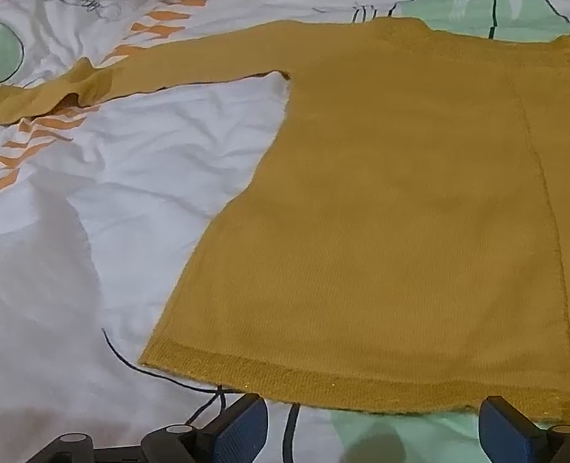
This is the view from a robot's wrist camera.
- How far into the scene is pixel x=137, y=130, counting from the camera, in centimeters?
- Its depth is about 39.4 cm.
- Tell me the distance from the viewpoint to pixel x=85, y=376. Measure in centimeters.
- 20.2 cm.
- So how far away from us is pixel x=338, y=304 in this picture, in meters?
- Roughly 0.232 m.
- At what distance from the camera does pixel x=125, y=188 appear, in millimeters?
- Roughly 333 mm.
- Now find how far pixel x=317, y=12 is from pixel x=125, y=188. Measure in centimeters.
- 36.6 cm or so.
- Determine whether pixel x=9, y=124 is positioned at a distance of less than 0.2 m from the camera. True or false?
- False
